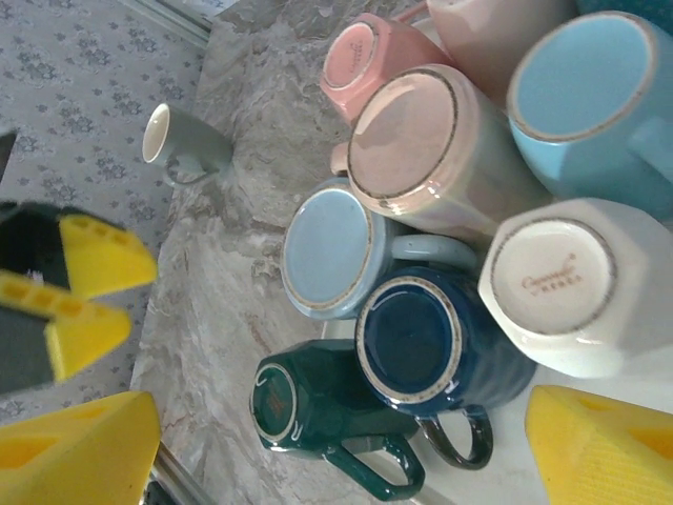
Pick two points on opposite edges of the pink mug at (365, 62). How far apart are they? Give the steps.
True size ~ 7.2 cm
Opposite edges: (323, 88), (420, 31)
Size in the image = sqrt((420 - 323)**2 + (88 - 31)**2) = 113 px
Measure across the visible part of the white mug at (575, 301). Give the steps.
True size ~ 7.0 cm
Opposite edges: (575, 200), (575, 376)
Size in the image = 376 - 200 = 176 px
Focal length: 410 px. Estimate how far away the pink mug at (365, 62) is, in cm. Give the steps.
Distance = focal length * true size / size in the image = 410 * 7.2 / 113 = 26.1 cm
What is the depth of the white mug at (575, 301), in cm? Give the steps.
Distance = focal length * true size / size in the image = 410 * 7.0 / 176 = 16.3 cm
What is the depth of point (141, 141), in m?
0.726
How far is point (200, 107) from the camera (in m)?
0.711
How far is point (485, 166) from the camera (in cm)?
20.7
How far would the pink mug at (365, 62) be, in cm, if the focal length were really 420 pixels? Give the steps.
Distance = focal length * true size / size in the image = 420 * 7.2 / 113 = 26.8 cm
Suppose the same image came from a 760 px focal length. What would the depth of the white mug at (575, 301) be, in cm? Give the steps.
Distance = focal length * true size / size in the image = 760 * 7.0 / 176 = 30.2 cm
